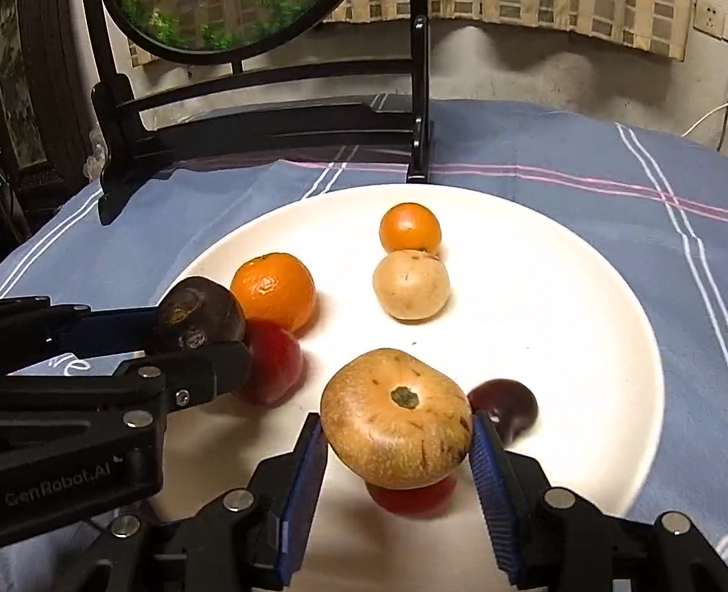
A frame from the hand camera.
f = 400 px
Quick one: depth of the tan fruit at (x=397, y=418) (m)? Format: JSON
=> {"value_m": 0.103}
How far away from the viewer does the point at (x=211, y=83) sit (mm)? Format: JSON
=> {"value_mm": 335}
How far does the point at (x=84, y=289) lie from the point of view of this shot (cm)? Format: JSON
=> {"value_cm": 27.8}
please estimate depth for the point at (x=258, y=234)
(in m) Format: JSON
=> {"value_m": 0.254}
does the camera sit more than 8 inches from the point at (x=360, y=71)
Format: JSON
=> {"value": true}
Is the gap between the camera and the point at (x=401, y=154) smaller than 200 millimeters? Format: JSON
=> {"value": false}
